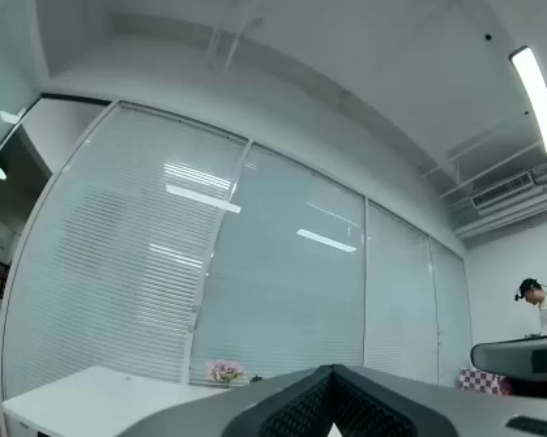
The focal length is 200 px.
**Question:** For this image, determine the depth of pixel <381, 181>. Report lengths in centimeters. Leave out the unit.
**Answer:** 194.2

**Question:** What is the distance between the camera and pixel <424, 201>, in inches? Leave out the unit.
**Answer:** 87.1

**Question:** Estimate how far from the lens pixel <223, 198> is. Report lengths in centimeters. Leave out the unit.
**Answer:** 127.5

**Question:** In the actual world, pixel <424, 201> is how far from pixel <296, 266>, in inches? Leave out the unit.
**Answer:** 86.9

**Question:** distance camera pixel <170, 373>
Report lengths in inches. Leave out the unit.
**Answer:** 29.2

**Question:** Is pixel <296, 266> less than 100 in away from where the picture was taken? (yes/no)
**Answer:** Yes.

